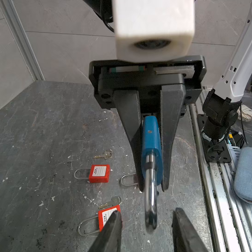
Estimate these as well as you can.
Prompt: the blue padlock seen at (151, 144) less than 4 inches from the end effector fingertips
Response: yes

